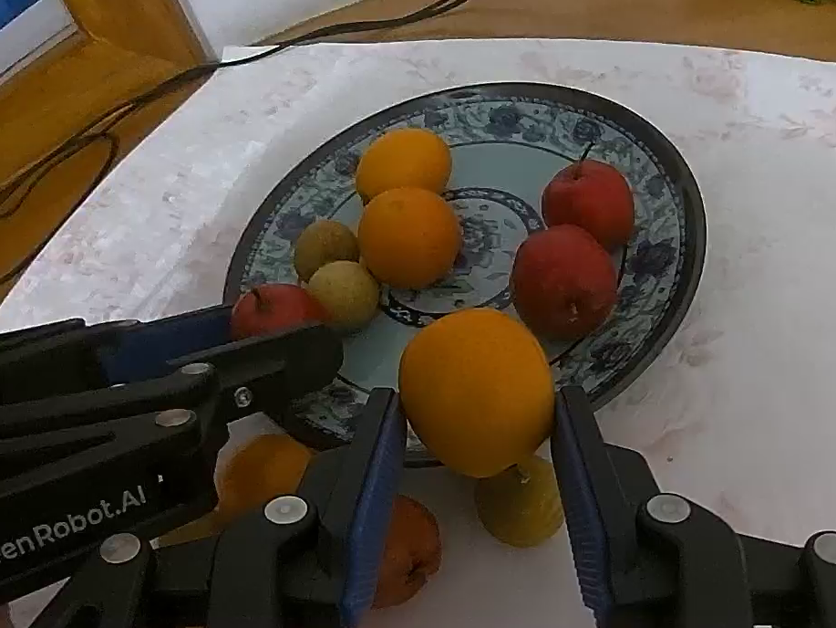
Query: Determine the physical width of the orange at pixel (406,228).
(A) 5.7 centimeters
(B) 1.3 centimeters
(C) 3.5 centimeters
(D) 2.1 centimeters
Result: (C) 3.5 centimeters
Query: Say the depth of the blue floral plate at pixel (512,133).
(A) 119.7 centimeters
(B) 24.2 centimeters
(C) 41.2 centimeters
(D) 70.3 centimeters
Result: (B) 24.2 centimeters
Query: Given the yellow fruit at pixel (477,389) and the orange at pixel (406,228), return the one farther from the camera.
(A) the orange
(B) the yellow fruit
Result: (A) the orange
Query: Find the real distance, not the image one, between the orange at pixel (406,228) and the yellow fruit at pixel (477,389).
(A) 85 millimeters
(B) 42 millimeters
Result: (A) 85 millimeters
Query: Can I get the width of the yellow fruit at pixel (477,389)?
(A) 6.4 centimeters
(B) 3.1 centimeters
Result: (B) 3.1 centimeters
